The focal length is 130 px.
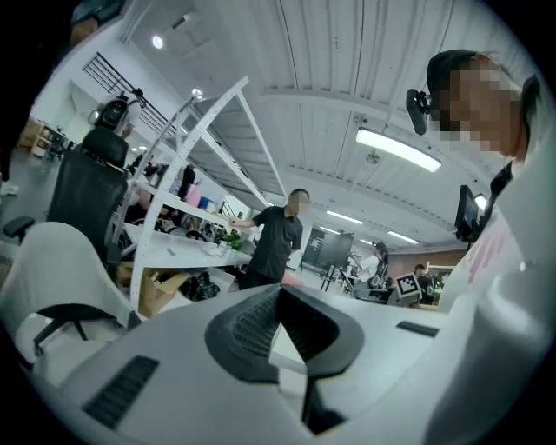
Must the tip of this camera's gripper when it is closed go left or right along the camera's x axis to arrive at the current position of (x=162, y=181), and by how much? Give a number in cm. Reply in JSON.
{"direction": "left", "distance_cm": 56.2}

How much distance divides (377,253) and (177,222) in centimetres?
333.7

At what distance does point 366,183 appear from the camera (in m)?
2.518

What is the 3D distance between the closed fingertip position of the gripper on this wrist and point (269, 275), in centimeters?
111.9

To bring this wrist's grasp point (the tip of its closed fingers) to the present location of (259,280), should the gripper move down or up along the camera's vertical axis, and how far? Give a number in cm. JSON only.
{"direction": "down", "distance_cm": 51.0}

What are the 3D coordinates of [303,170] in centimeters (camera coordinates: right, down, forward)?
(61.7, -125.0, 305.5)

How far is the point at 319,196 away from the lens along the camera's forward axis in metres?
4.131

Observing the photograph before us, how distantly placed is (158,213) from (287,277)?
5.504ft

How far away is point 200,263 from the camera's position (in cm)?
89.8

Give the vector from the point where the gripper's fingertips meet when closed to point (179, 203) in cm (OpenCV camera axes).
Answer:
(-55.1, -15.0, 50.0)

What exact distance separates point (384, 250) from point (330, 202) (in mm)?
2654

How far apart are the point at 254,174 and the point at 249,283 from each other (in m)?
1.538

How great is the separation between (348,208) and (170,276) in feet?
15.158

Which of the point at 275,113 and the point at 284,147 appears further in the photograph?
the point at 284,147

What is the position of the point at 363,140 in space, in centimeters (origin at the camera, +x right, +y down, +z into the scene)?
(103.4, -98.8, 126.5)

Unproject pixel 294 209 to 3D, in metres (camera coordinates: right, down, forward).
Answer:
(0.150, -0.120, 1.242)

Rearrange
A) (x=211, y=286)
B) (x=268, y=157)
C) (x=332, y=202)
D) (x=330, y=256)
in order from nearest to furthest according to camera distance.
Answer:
(x=211, y=286), (x=268, y=157), (x=330, y=256), (x=332, y=202)

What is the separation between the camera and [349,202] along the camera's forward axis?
11.887 ft

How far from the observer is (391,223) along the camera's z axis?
3.610 meters

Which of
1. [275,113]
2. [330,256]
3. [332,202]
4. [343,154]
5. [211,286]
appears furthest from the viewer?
[332,202]

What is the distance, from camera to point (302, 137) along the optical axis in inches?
82.39

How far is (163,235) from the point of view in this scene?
983mm

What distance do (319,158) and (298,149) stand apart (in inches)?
18.36

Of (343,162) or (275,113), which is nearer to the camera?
(275,113)

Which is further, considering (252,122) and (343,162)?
(343,162)

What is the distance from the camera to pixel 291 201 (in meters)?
1.249

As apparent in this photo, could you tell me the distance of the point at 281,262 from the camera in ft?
3.913
